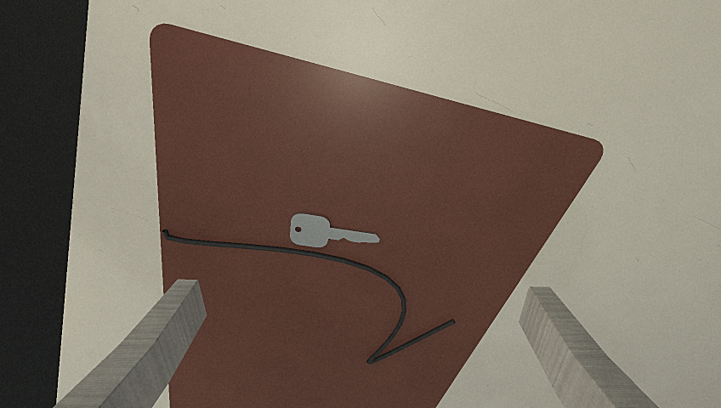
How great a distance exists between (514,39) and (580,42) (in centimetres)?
3.0

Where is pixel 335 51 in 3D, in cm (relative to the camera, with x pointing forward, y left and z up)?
(16.3, 1.2, 7.2)

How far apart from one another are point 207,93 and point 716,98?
25.2 centimetres

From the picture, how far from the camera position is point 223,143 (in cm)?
18.8

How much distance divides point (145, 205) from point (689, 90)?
0.299 metres

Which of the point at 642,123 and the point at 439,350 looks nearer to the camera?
the point at 642,123

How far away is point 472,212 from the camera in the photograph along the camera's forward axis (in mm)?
207

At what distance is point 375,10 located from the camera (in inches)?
6.08

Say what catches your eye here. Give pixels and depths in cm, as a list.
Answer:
- key [322,230]: 21.2 cm

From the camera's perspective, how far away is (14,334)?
4.961 ft

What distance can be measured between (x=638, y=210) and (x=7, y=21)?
1345mm

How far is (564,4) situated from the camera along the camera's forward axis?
15.2 cm

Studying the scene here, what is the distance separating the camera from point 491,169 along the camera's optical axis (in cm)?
19.2

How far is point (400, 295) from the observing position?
9.37 inches

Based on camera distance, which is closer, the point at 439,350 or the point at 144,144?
the point at 144,144

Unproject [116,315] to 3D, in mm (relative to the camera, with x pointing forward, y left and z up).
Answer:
(261, 185, -85)

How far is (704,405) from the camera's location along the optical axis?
303 millimetres

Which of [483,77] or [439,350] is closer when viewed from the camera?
[483,77]
